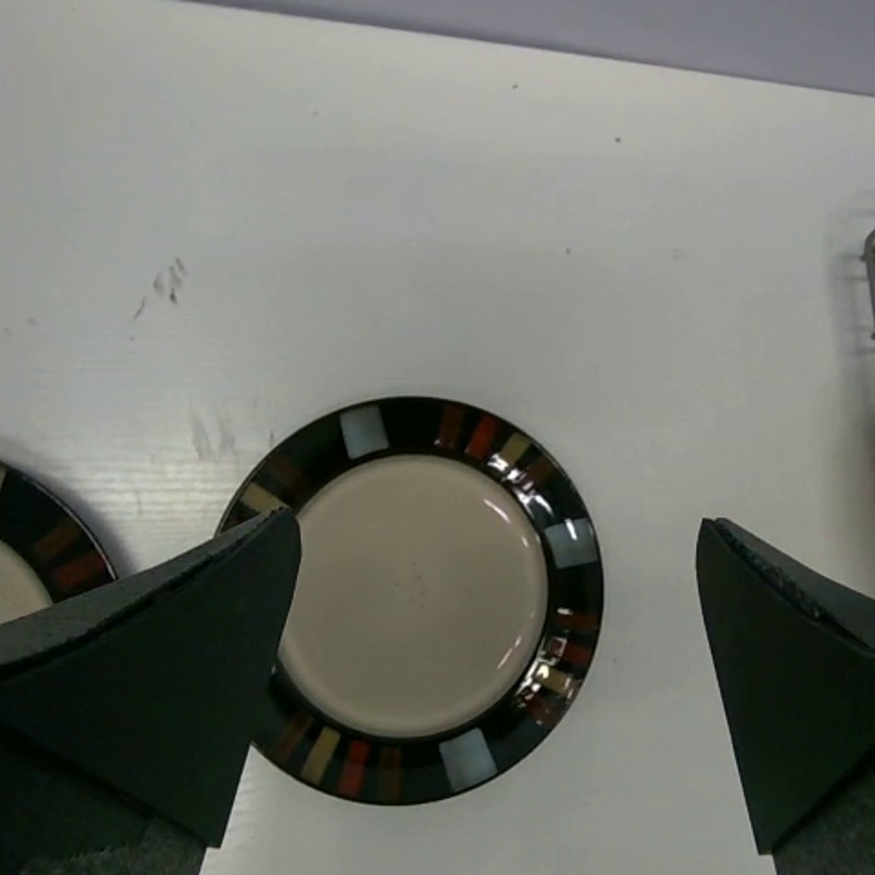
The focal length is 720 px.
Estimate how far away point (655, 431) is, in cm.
48.2
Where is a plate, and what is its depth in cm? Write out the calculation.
Pixel: (443, 627)
Edges: (385, 400), (452, 795)
Size in pixels = √((452 - 385)² + (795 - 400)²) = 401 px
Actual size ≈ 22.2 cm
Distance from the camera = focal length · actual size / size in pixels = 720 · 22.2 / 401 = 39.9 cm
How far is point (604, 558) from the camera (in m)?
0.46
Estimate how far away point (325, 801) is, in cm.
39.0
